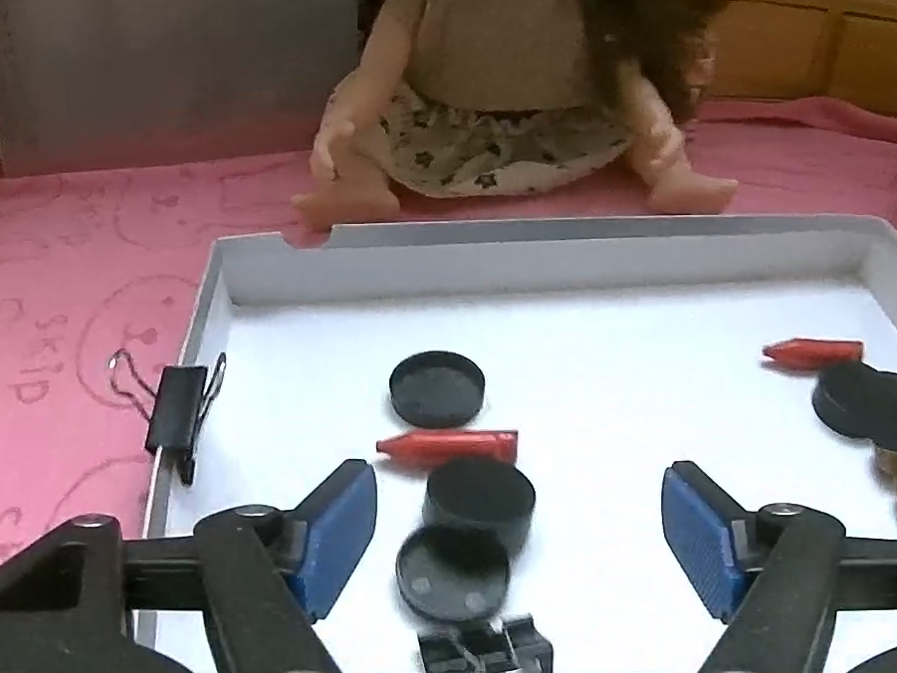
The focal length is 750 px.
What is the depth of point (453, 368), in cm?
26.6
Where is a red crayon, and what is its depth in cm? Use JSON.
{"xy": [449, 445], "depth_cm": 23.3}
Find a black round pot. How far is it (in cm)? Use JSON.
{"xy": [481, 505], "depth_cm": 21.4}
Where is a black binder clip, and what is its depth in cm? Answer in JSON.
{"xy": [180, 410], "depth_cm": 20.5}
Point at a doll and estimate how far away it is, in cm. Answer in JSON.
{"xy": [519, 67], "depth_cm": 35.6}
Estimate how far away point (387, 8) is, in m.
0.344
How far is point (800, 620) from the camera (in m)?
0.071
